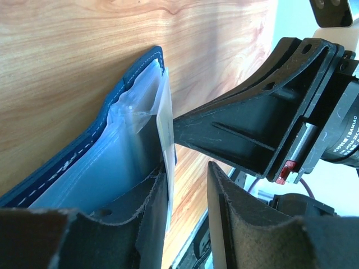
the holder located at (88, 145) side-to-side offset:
Left: 1.9 inches
